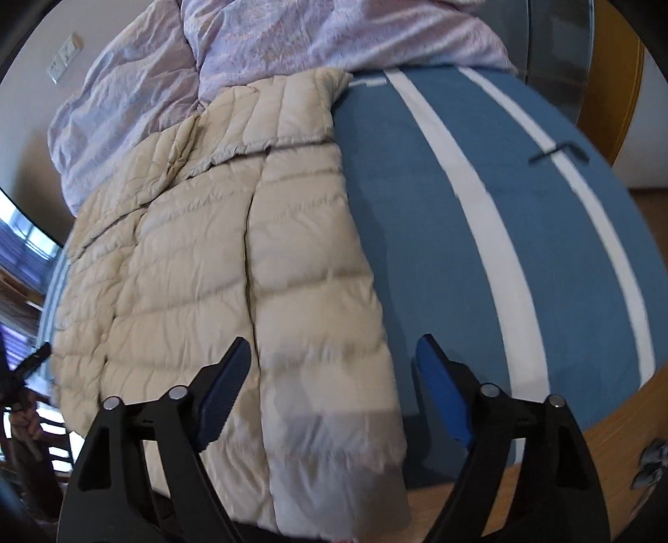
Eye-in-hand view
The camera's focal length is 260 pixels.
<question>From where this photo was taken, how far away is the point at (374, 81), in centimetres?</question>
<answer>I'd estimate 31.2 centimeters.</answer>
<question>What's the depth of the point at (254, 184) in this frame, in centimetres?</question>
<answer>Its depth is about 20.7 centimeters.</answer>
<question>Estimate the camera's range to the point at (351, 391). (Unit: centimetres)</question>
<answer>Depth: 11.3 centimeters.</answer>
<question>Which of these is closer to the viewer: the point at (420, 100) or the point at (143, 116)?</question>
<answer>It looks like the point at (420, 100) is nearer.</answer>
<question>Which is the more faraway one, the point at (196, 100) or the point at (330, 220)?</question>
<answer>I'd go with the point at (196, 100).</answer>
<question>Give the 3D distance separating the point at (351, 391) and the point at (330, 220). (Unit: centimetres)</question>
<answer>It comes to 10.2 centimeters.</answer>
